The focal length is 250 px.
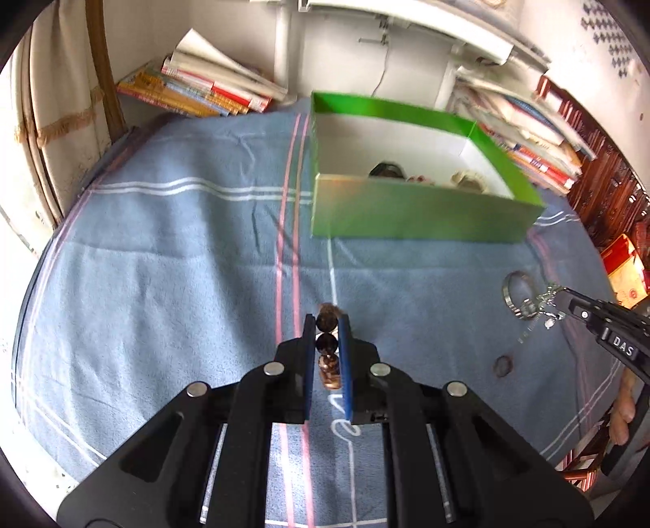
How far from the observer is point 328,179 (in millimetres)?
178

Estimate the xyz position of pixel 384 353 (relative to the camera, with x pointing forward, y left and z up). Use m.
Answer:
(0.180, -0.046, -0.074)

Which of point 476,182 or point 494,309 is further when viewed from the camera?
point 476,182

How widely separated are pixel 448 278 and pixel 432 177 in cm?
16.4

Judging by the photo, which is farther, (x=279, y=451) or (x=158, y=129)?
(x=158, y=129)

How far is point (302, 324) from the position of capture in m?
0.185

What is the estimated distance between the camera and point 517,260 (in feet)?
0.822

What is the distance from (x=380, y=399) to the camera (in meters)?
0.068

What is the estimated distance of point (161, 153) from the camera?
0.993ft

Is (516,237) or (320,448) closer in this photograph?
(320,448)

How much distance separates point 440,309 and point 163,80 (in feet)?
1.743

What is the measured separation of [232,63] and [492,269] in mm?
464

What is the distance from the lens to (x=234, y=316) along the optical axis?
0.183 m

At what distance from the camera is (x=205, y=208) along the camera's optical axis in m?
0.239

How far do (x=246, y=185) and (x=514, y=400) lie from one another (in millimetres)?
363

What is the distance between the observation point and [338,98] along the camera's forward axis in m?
0.296

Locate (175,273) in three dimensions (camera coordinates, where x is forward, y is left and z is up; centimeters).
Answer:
(19.9, 13.6, -1.4)

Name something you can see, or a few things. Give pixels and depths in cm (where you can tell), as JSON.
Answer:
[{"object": "brown bead bracelet", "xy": [327, 344]}, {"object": "blue cloth", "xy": [183, 264], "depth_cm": 20.5}]
